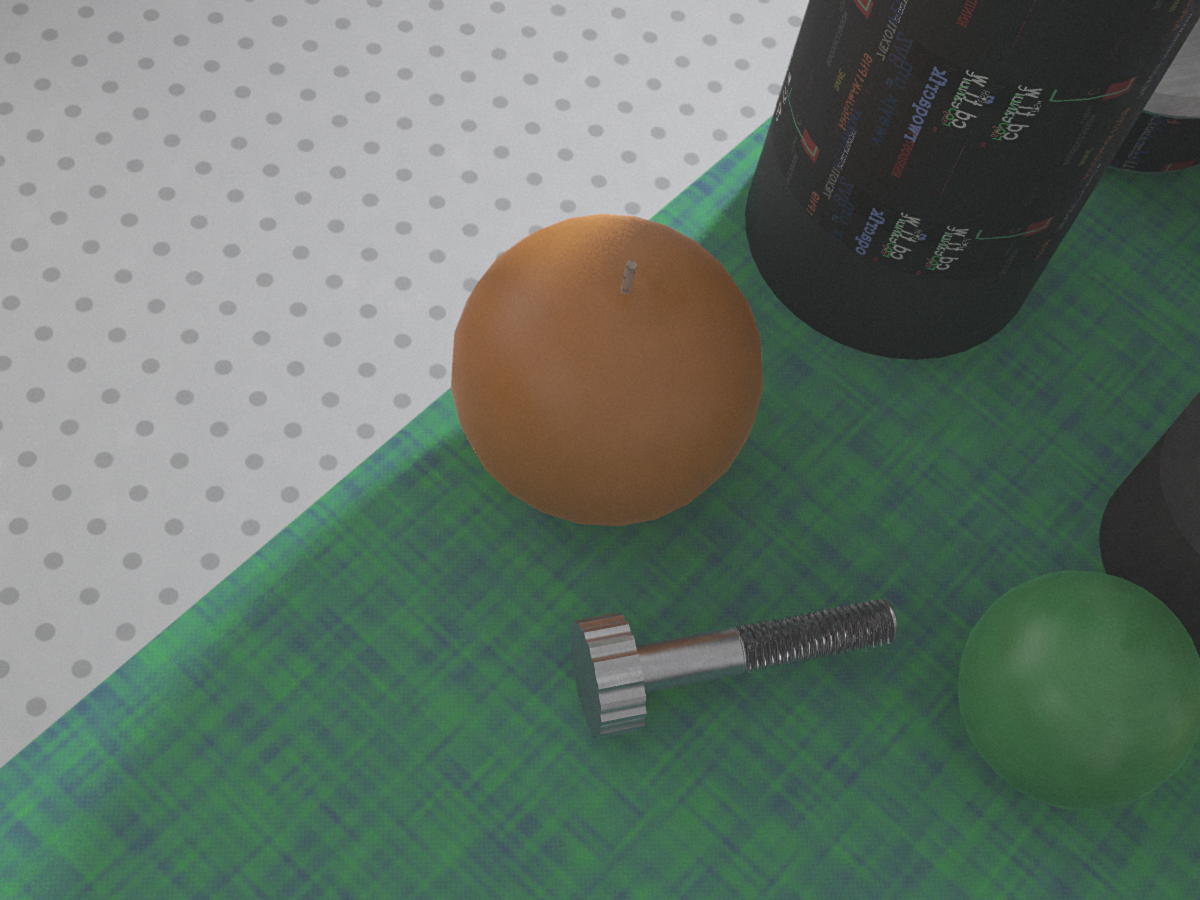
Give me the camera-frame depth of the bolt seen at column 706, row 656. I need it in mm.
395 millimetres

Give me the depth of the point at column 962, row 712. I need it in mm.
395 millimetres

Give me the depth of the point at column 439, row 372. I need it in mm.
1544 millimetres

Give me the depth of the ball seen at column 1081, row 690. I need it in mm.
366 millimetres

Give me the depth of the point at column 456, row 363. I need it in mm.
399 millimetres

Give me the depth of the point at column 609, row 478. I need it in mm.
384 millimetres

